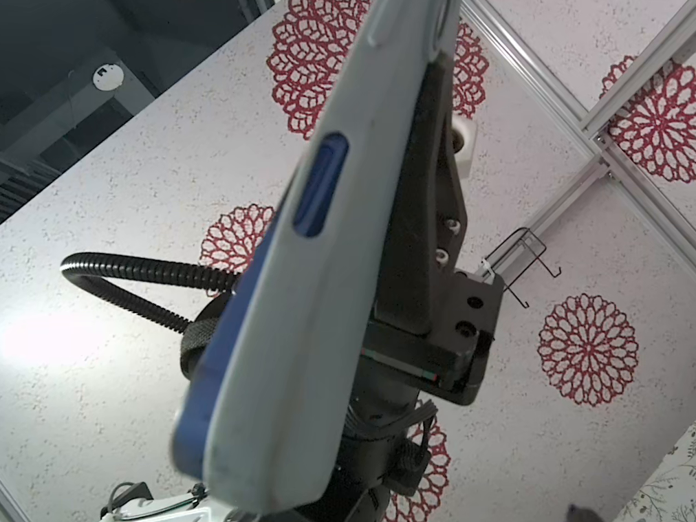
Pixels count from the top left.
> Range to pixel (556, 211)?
724 millimeters from the camera.
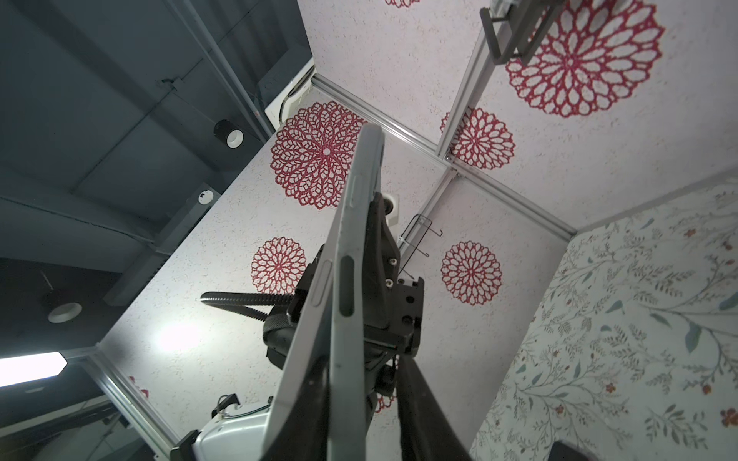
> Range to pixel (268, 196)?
841 millimeters from the camera.
